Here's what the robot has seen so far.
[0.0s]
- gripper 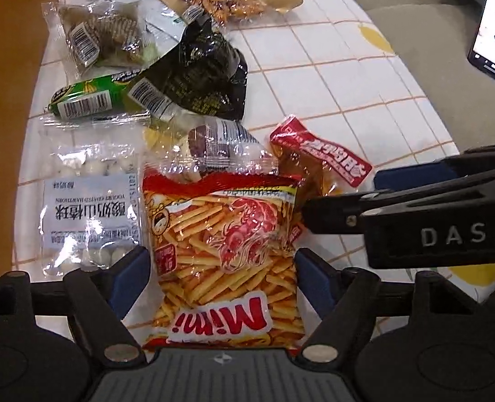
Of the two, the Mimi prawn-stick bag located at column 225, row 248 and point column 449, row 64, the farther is point column 449, row 64.
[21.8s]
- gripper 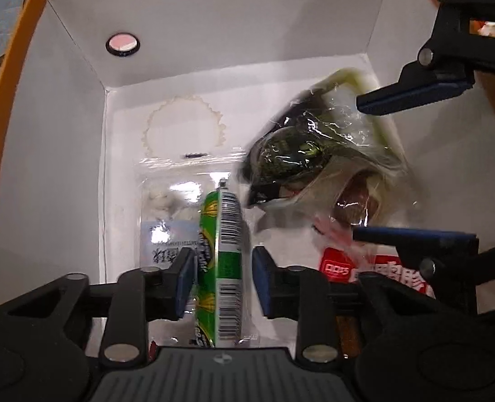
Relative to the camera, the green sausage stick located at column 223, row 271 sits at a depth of 0.148 m.
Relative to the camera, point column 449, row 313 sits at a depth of 0.069 m.
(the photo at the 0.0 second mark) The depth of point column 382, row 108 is 0.259 m.
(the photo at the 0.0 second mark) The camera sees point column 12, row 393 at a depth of 0.040 m.
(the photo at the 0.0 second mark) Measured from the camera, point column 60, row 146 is 0.189 m away.
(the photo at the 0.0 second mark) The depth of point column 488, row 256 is 0.081 m.
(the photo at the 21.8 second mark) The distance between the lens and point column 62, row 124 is 0.164 m.
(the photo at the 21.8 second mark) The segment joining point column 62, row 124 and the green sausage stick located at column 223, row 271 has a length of 0.118 m.
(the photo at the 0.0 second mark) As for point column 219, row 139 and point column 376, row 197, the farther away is point column 219, row 139.
